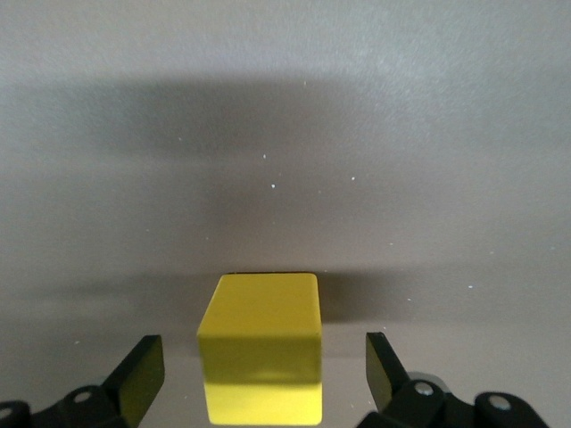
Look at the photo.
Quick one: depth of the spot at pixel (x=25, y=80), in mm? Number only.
154
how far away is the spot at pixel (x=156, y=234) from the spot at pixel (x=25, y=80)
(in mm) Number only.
90
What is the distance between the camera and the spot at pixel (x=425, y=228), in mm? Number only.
169
